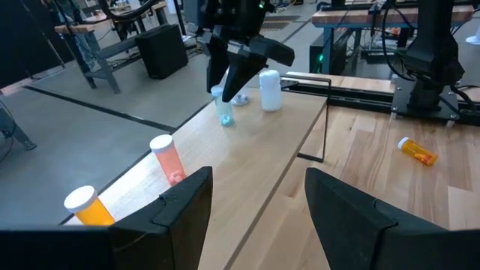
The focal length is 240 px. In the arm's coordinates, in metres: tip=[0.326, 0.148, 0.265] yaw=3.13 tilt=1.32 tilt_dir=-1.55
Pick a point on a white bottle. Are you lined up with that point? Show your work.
White bottle: at (271, 88)
Spot straight below the gripper: below the image
Offset right in the image ≈ 0.026 m
Offset up in the image ≈ 0.288 m
Image right, in the arm's axes = (cos(yaw), sin(yaw)) = (cos(3.13), sin(3.13)) = (-1.000, 0.012)
Image up, in the arm's axes = (-sin(yaw), cos(yaw)) = (-0.012, -1.000)
Move = offset right × image right + offset up × image up = 0.026 × (-1.000, 0.012) + 0.288 × (-0.012, -1.000) = (-0.029, -0.288) m
Goal = tip + move = (0.326, 0.148) + (-0.029, -0.288) = (0.297, -0.140) m
Length of the move = √((-0.029)² + (-0.288)²) = 0.289 m
Lined up (within 0.02 m)? 0.289 ≥ 0.02, so no
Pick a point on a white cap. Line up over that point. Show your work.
White cap: at (80, 199)
Spot straight below the gripper: below the image
Offset right in the image ≈ -0.170 m
Offset up in the image ≈ 0.070 m
Image right, in the arm's axes = (cos(yaw), sin(yaw)) = (cos(3.13), sin(3.13)) = (-1.000, 0.012)
Image up, in the arm's axes = (-sin(yaw), cos(yaw)) = (-0.012, -1.000)
Move = offset right × image right + offset up × image up = -0.170 × (-1.000, 0.012) + 0.070 × (-0.012, -1.000) = (0.169, -0.072) m
Goal = tip + move = (0.326, 0.148) + (0.169, -0.072) = (0.495, 0.076) m
Length of the move = √(0.169² + (-0.072)²) = 0.184 m
Lined up already (within 0.02 m)? 0.184 ≥ 0.02, so no
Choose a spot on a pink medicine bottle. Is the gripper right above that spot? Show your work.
Pink medicine bottle: at (162, 146)
Spot straight below the gripper: below the image
Offset right in the image ≈ -0.111 m
Offset up in the image ≈ 0.139 m
Image right, in the arm's axes = (cos(yaw), sin(yaw)) = (cos(3.13), sin(3.13)) = (-1.000, 0.012)
Image up, in the arm's axes = (-sin(yaw), cos(yaw)) = (-0.012, -1.000)
Move = offset right × image right + offset up × image up = -0.111 × (-1.000, 0.012) + 0.139 × (-0.012, -1.000) = (0.109, -0.140) m
Goal = tip + move = (0.326, 0.148) + (0.109, -0.140) = (0.435, 0.008) m
Length of the move = √(0.109² + (-0.140)²) = 0.177 m
Lined up (within 0.02 m)? 0.177 ≥ 0.02, so no
